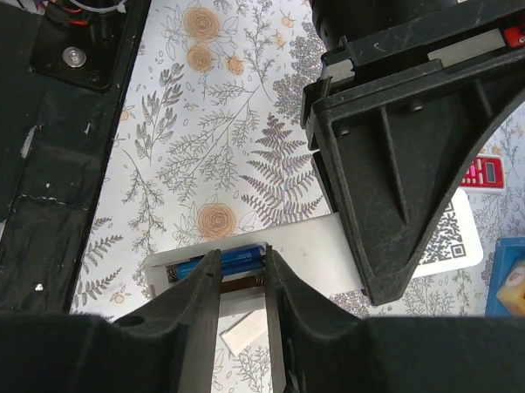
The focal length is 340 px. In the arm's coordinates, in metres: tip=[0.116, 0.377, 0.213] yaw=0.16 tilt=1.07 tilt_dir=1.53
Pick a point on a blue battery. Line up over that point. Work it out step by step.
Blue battery: at (247, 259)
Where the gripper would land: (242, 256)
Error right in the image ≈ 0.002 m
Error up in the image ≈ -0.001 m
Image right, in the arm's axes = (cos(yaw), sin(yaw)) = (cos(0.16), sin(0.16)) = (0.987, 0.159)
Image up, in the arm's axes = (-sin(yaw), cos(yaw)) = (-0.159, 0.987)
Move = error right * image right + error up * image up = 0.002 * (0.987, 0.159) + (-0.001) * (-0.159, 0.987) = (0.002, -0.001) m
Goal = tip + move = (0.116, 0.377) + (0.002, -0.001) = (0.118, 0.376) m
Distance to move = sqrt(0.002^2 + (-0.001)^2) = 0.002 m
Lined up already (within 0.02 m)? 0.002 < 0.02, so yes
